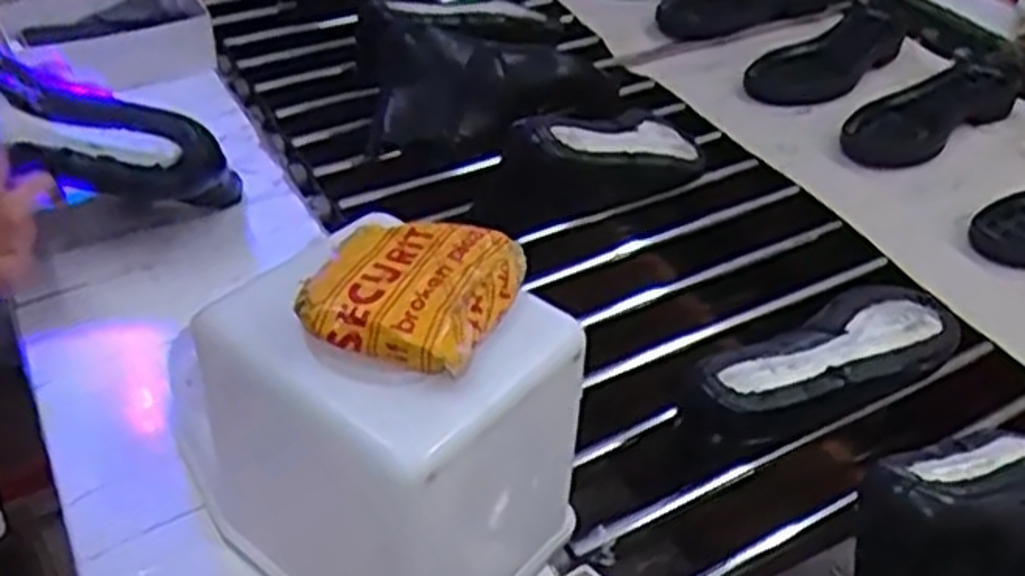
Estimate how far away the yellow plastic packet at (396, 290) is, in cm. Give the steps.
Opposite edges: (295, 299), (515, 299)
Physical size ≈ 10.4 cm
Size in the image = 515 - 295 = 220 px
Focal length ≈ 990 px
Depth = focal length × physical size / size in the image = 990 × 10.4 / 220 = 46.8 cm
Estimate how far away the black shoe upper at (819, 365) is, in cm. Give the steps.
Opposite edges: (687, 429), (943, 306)
Physical size ≈ 20.5 cm
Size in the image = √((943 - 687)² + (429 - 306)²) = 284 px
Depth = focal length × physical size / size in the image = 990 × 20.5 / 284 = 71.5 cm
